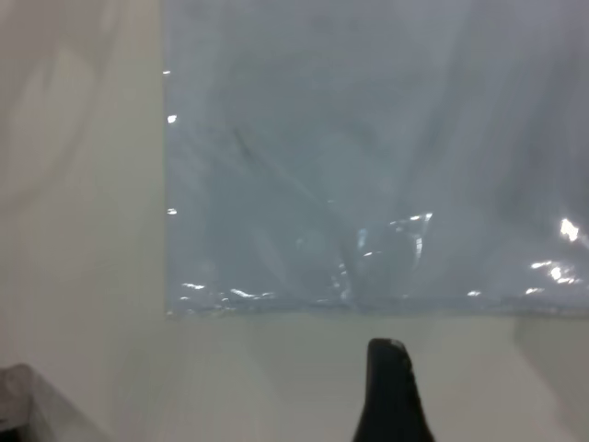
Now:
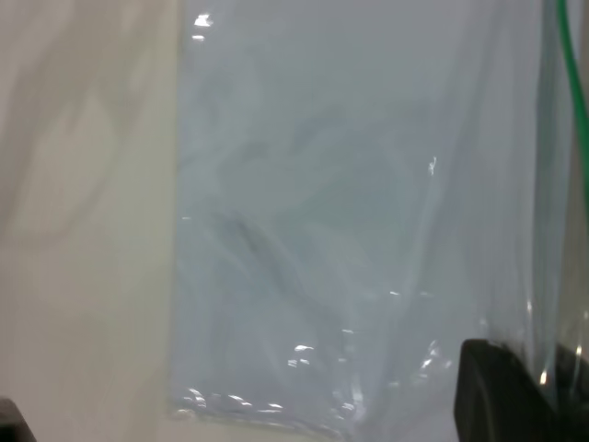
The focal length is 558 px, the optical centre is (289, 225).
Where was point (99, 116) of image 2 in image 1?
[76, 59]
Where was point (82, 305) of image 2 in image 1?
[89, 245]
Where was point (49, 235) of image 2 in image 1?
[41, 189]
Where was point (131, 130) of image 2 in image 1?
[113, 64]
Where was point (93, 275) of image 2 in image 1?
[96, 214]
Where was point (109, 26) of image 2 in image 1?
out of view
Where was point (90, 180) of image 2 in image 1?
[77, 124]
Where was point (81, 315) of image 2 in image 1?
[90, 255]
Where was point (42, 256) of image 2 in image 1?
[37, 211]
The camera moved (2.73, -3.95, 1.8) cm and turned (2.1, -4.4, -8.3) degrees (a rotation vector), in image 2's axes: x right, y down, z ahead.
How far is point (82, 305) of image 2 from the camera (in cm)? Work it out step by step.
In image 1: (89, 245)
Lens distortion: small
With the camera's turn undone = (89, 245) rotated by (-2.1, 4.4, 8.3) degrees = (134, 239)
Parallax in y = 239 - 305 = -66 px
Pixels from centre = 239 - 225 = 14 px
Depth = (focal length × move down - pixels from centre × move ahead) / parallax = (558 × (-3.95) - 14 × 1.8) / (-66) = (-2204.1 - 25.2) / (-66) = -2229.3 / (-66) = 33.8 cm
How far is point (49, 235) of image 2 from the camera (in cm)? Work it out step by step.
In image 1: (41, 189)
Lens distortion: small
With the camera's turn undone = (41, 189) rotated by (-2.1, 4.4, 8.3) degrees = (97, 179)
Parallax in y = 179 - 235 = -56 px
Pixels from centre = 179 - 225 = -46 px
Depth = (focal length × move down - pixels from centre × move ahead) / parallax = (558 × (-3.95) - (-46) × 1.8) / (-56) = (-2204.1 - (-82.8)) / (-56) = -2121.3 / (-56) = 37.9 cm
